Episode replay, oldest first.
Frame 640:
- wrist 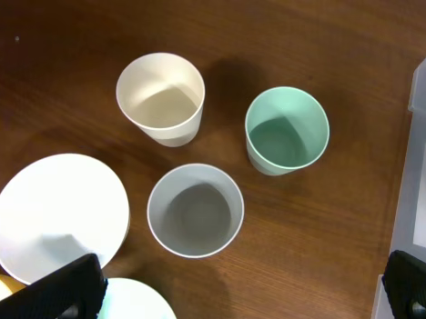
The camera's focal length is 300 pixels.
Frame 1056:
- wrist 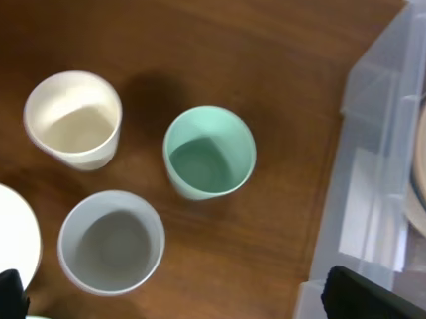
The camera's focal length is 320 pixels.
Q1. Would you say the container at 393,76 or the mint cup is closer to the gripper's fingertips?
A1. The mint cup.

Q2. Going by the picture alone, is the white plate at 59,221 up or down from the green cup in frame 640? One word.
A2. Down.

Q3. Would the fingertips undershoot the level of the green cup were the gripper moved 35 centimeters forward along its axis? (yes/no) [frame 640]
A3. No.

